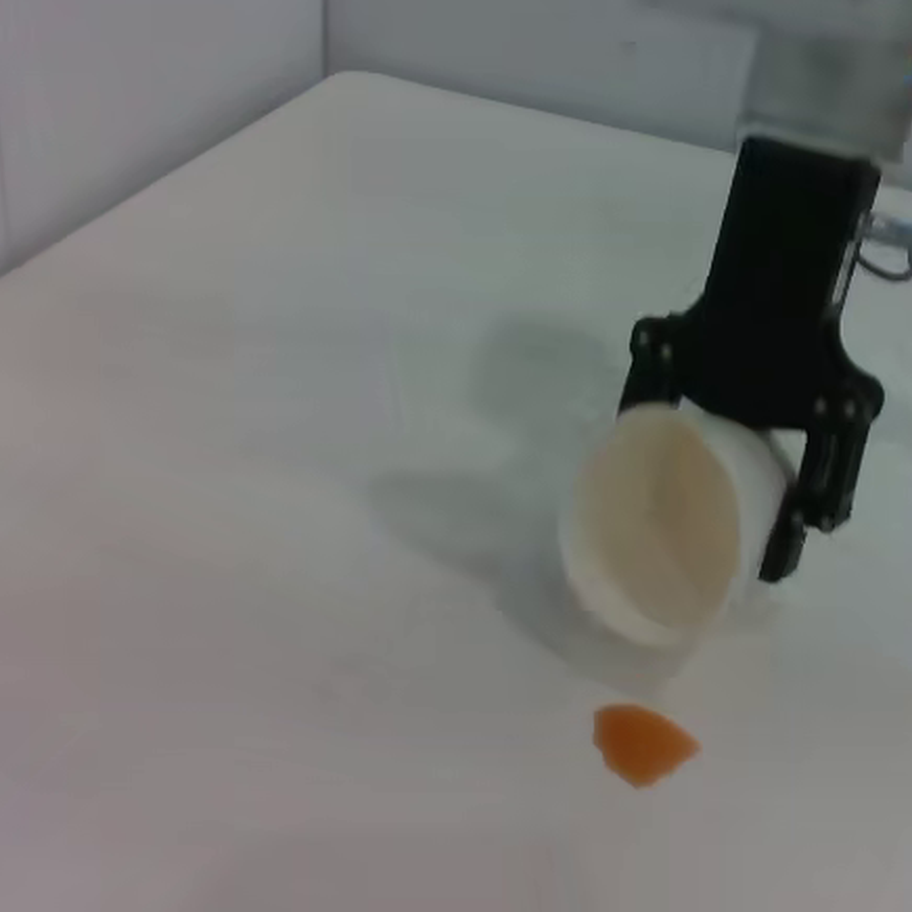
The true width of the stain is 3.1cm.
The cup is at a depth of 43.5cm.
The depth of the stain is 40.7cm.
